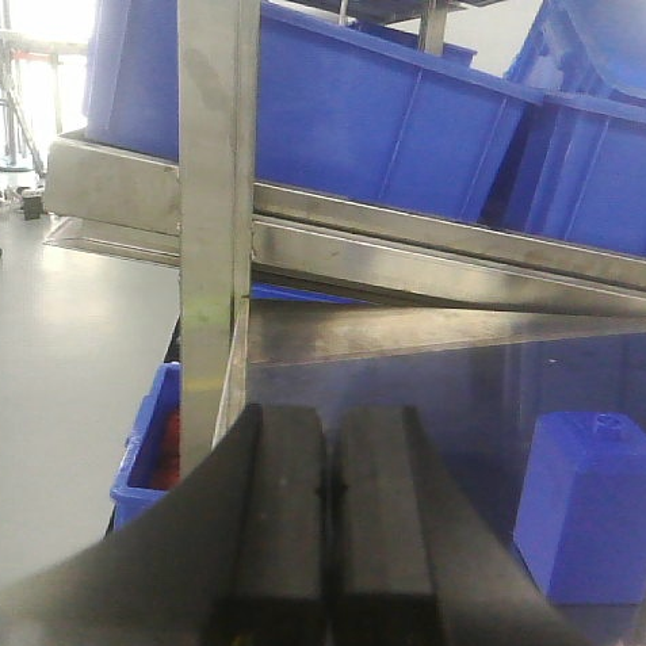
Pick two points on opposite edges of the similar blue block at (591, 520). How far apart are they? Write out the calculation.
Physical size: about 8.5 cm
Edge pixels: (573, 602), (615, 413)
Apparent size = sqrt((615 - 573)^2 + (602 - 413)^2) = 194 px
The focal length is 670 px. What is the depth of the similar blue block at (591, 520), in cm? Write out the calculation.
Distance = focal length * physical size / apparent size = 670 * 8.5 / 194 = 29.4 cm
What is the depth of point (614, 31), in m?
0.91
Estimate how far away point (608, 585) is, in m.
0.29
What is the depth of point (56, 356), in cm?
197.0
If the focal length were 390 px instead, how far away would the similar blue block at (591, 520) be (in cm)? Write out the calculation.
Distance = focal length * physical size / apparent size = 390 * 8.5 / 194 = 17.1 cm
